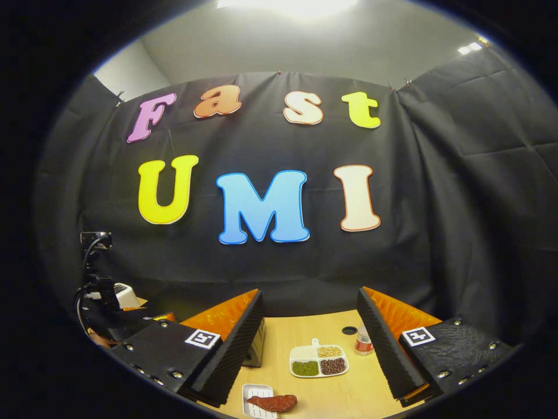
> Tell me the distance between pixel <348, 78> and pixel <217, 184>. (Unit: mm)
1017 millimetres.
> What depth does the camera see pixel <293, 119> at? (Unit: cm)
73.3 centimetres.
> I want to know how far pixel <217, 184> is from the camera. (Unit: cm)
68.6 centimetres.
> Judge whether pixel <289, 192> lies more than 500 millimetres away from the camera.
Yes.
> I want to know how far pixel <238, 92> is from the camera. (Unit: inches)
28.7 inches.
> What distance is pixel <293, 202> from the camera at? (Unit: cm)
69.5 centimetres.
